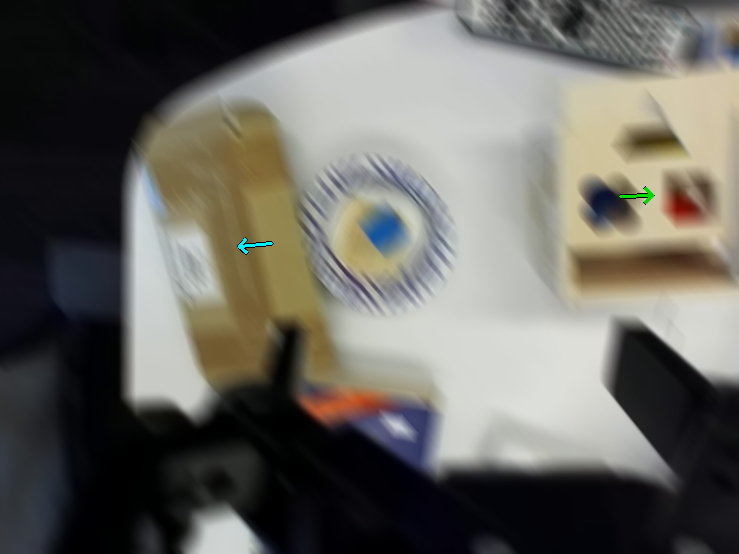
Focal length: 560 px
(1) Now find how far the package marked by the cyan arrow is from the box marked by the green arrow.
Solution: ~362 mm
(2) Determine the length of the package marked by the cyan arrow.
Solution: ~262 mm
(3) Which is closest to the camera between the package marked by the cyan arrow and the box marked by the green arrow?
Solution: The box
